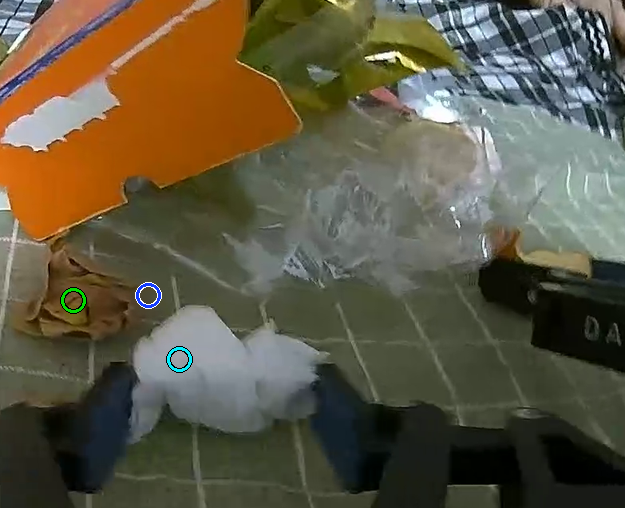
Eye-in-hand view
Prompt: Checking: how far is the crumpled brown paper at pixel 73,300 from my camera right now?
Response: 17.1 cm

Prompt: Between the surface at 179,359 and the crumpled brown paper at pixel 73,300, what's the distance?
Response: 4.8 cm

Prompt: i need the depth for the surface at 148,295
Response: 20.6 cm

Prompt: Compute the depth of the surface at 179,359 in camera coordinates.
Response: 14.5 cm

